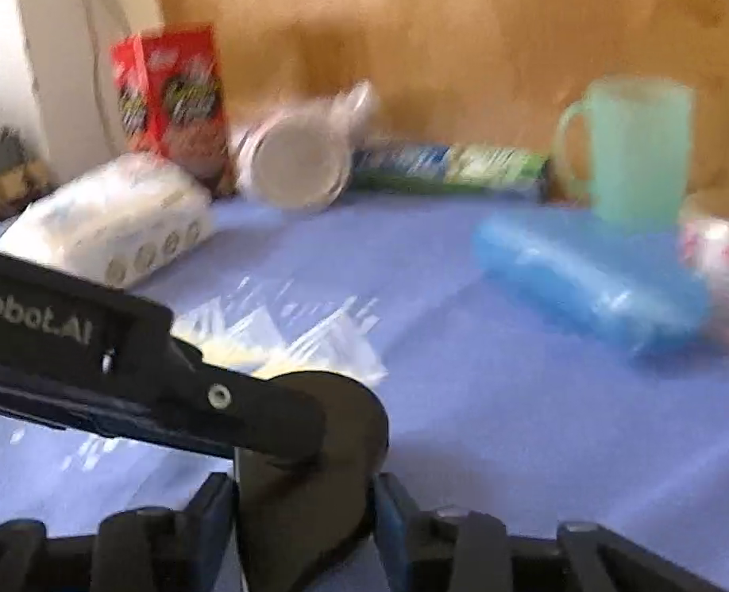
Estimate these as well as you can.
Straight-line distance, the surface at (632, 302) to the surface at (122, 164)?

~34.8 cm

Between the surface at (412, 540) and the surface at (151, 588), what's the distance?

~4.4 cm

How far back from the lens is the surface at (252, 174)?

~48.2 cm

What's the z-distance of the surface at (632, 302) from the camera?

~22.1 cm

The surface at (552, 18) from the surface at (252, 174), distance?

~29.2 cm

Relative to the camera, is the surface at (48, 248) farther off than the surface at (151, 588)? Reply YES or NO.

YES

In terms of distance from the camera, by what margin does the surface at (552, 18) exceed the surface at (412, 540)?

~36.2 cm

